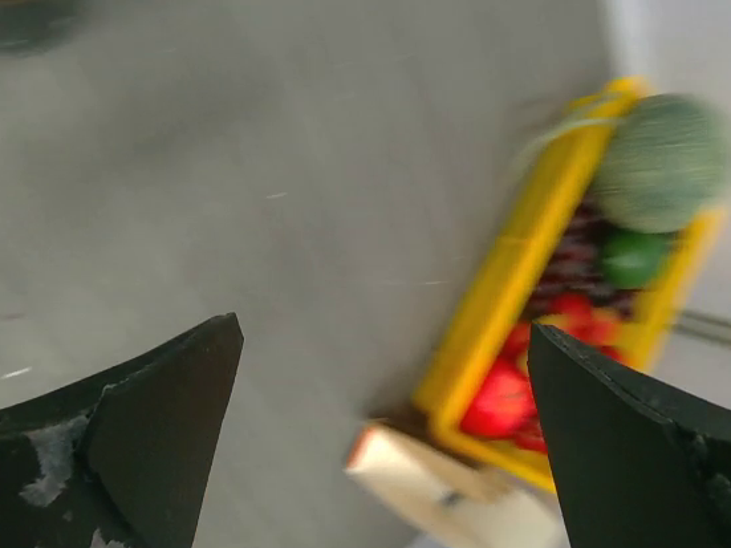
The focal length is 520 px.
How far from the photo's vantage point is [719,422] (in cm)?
7.4

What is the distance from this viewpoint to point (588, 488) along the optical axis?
10.3cm

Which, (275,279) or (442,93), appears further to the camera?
(442,93)

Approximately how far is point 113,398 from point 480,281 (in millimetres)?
428

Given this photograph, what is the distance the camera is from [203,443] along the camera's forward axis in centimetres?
12.6

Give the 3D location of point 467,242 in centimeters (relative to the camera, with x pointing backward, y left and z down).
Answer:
(-47.2, -9.4, -2.9)

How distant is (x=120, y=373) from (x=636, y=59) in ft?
2.027

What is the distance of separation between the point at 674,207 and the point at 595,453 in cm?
38.8

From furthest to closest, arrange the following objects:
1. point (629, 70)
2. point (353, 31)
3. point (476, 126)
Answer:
point (629, 70)
point (476, 126)
point (353, 31)

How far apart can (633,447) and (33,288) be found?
0.331 metres

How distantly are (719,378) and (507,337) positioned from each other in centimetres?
33.5

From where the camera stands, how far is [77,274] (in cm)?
32.2

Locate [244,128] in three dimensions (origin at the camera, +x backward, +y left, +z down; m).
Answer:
(-0.355, 0.081, -0.099)

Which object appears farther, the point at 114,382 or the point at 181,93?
the point at 181,93

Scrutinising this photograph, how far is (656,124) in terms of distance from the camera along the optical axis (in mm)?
421

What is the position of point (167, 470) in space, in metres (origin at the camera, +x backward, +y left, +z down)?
(-0.106, 0.040, 0.040)

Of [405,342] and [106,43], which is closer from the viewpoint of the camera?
[106,43]

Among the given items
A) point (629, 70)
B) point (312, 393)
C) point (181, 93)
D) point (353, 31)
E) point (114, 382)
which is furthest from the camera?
point (629, 70)

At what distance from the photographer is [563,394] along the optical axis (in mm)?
118

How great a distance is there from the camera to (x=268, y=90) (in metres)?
0.359

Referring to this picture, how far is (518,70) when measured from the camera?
0.466 meters

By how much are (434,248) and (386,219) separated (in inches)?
2.25

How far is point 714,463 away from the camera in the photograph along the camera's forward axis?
0.063m
